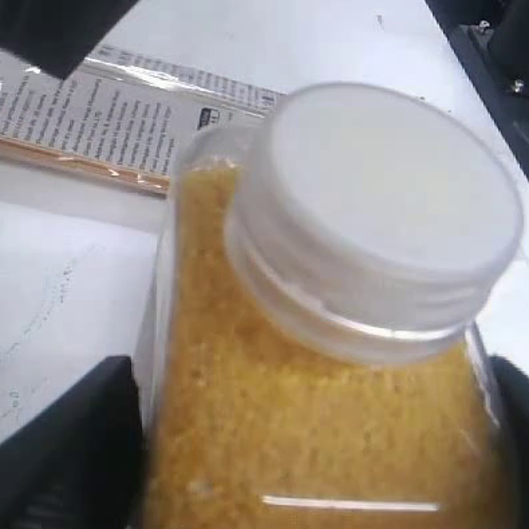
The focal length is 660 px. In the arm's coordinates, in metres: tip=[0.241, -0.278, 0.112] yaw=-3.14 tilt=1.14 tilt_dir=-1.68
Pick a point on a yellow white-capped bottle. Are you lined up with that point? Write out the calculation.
Yellow white-capped bottle: at (326, 379)
Going straight down, the gripper lands at: (306, 403)
Offset right in the image ~ -0.004 m
Offset up in the image ~ -0.013 m, ignoring height (the point only appears above the landing spot because of the viewpoint)
Image right, in the arm's axes = (cos(yaw), sin(yaw)) = (cos(-3.14), sin(-3.14)) = (-1.000, -0.002)
Image up, in the arm's axes = (-sin(yaw), cos(yaw)) = (0.002, -1.000)
Move = offset right * image right + offset up * image up = -0.004 * (-1.000, -0.002) + (-0.013) * (0.002, -1.000) = (0.004, 0.013) m
New position = tip + move = (0.241, -0.278) + (0.004, 0.013) = (0.245, -0.265) m
Distance to move = sqrt(0.004**2 + 0.013**2) = 0.014 m
Lined up (within 0.02 m)? 0.014 < 0.02, so yes
